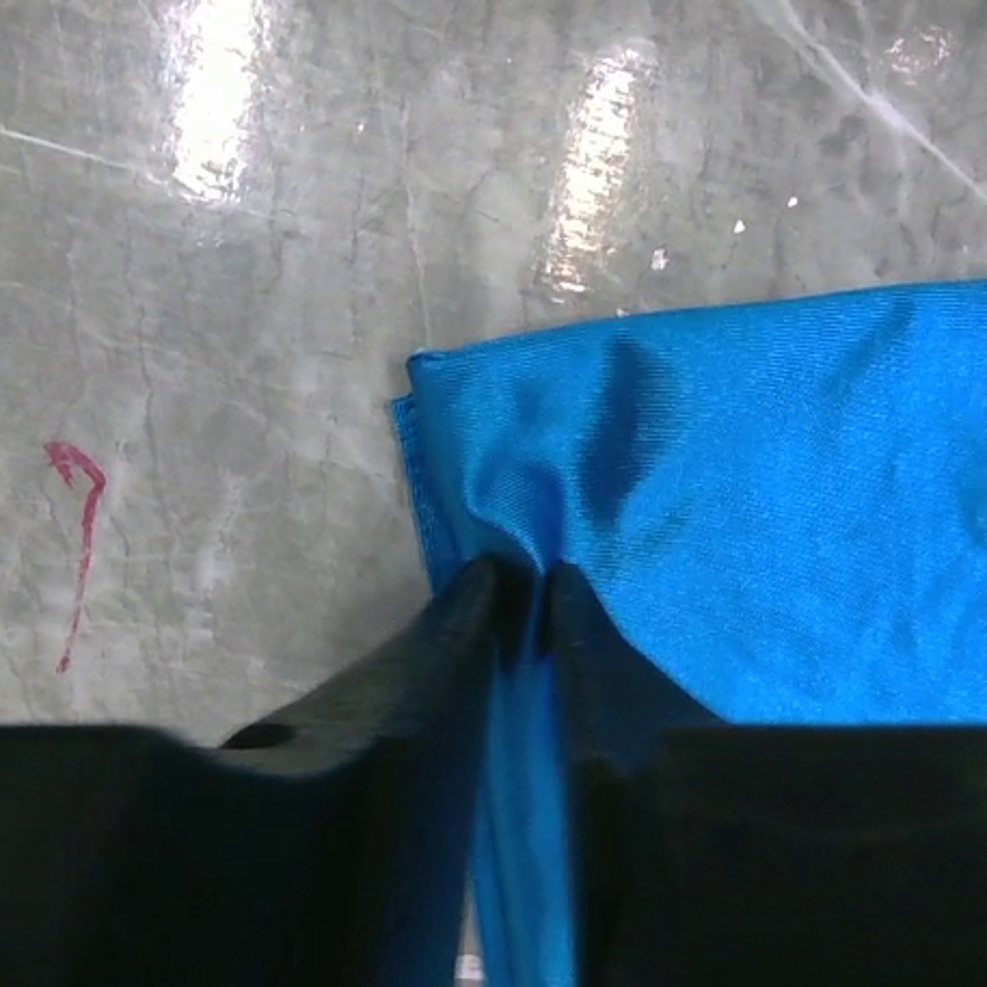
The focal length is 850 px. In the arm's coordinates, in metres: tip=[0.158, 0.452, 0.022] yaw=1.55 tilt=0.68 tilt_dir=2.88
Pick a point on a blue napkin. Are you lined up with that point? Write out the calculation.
Blue napkin: pixel (901, 504)
Going straight down, the gripper lands at: (519, 580)
Gap right in the image ≈ 0.074 m
Gap up in the image ≈ 0.011 m
Image right, in the arm's axes = (cos(yaw), sin(yaw)) = (cos(1.55), sin(1.55)) = (0.021, 1.000)
Image up, in the arm's axes = (-sin(yaw), cos(yaw)) = (-1.000, 0.021)
Move = gap right · image right + gap up · image up = 0.074 · (0.021, 1.000) + 0.011 · (-1.000, 0.021) = (-0.009, 0.074) m
Goal = tip + move = (0.158, 0.452) + (-0.009, 0.074) = (0.149, 0.526) m
Length of the move = √((-0.009)² + 0.074²) = 0.075 m
Lined up (within 0.02 m)? 0.075 ≥ 0.02, so no
